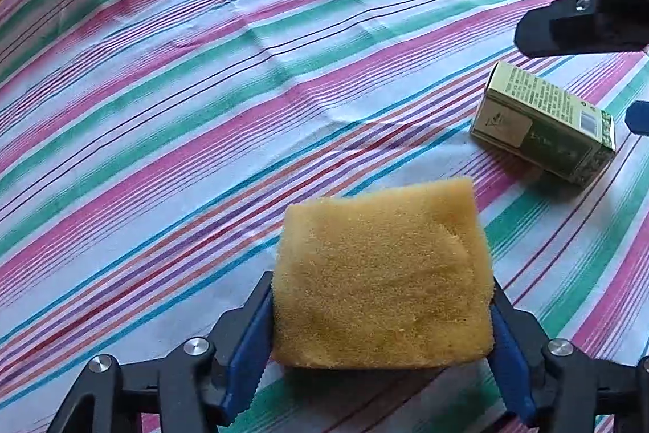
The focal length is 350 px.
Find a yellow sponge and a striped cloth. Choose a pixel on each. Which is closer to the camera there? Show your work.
Yellow sponge: at (384, 276), depth ~ 9.8 cm
Striped cloth: at (213, 42), depth ~ 19.2 cm
Compare the depths: 9.8 < 19.2
Closer to the camera: yellow sponge
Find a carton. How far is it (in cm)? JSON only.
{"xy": [541, 122], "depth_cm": 14.6}
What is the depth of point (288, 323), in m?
0.098
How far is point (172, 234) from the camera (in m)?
0.130
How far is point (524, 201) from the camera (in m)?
0.156
